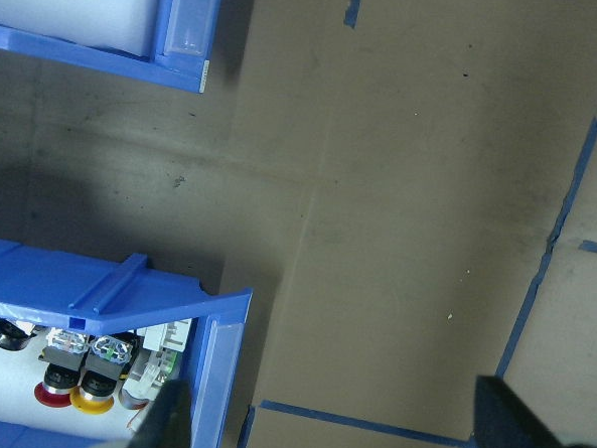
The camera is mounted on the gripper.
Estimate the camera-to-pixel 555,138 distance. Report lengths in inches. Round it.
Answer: Around 17 inches
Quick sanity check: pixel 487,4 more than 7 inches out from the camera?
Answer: Yep
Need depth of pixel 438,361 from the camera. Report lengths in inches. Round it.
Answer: Around 19 inches
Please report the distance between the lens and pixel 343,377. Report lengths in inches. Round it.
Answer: Around 19 inches
